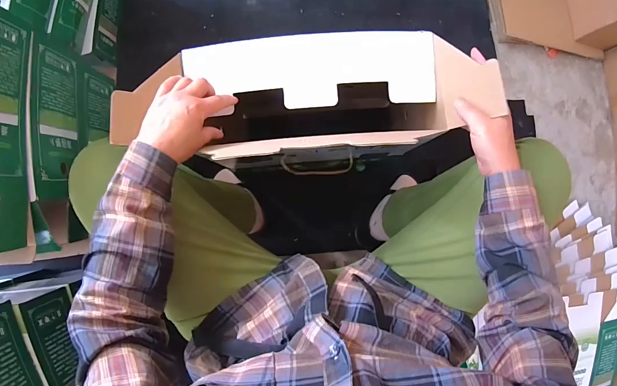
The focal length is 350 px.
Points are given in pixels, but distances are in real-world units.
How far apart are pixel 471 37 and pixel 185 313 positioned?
35.21 inches

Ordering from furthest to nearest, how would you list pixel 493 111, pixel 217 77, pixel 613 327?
pixel 613 327, pixel 217 77, pixel 493 111

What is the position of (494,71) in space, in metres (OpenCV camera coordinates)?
(0.211, -0.137, 0.343)

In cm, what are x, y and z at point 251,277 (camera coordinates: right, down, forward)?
(-7.9, 11.6, 47.0)

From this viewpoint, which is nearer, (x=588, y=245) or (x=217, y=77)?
(x=217, y=77)

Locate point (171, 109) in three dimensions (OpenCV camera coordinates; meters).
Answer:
(-0.156, -0.093, 0.370)

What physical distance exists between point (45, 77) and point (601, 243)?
1.268 m

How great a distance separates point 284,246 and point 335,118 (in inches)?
11.84

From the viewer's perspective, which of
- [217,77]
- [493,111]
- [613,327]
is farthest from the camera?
[613,327]

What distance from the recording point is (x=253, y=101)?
75.9 cm

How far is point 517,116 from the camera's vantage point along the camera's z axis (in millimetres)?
774

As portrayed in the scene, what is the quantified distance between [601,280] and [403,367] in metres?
0.835

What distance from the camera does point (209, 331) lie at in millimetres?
416

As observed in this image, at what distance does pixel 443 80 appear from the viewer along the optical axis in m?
0.421

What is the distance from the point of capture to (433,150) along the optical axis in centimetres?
76.7

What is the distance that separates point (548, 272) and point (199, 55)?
0.515m

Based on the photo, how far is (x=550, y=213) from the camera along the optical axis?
37.2 cm

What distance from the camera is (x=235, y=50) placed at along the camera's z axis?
438mm

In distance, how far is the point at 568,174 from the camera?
1.255ft

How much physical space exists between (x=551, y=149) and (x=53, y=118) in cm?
70.4

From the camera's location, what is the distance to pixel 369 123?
0.756m

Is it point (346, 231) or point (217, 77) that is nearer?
point (217, 77)
